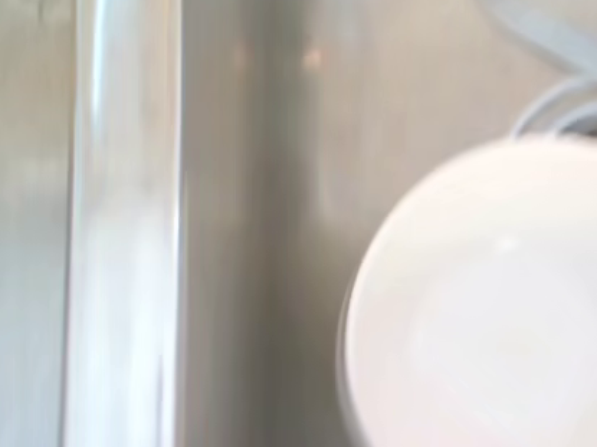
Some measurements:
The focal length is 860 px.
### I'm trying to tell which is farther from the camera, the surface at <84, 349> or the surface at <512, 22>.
the surface at <512, 22>

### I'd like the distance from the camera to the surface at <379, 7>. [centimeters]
around 42.6cm

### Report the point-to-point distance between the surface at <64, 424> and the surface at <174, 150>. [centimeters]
around 7.6cm

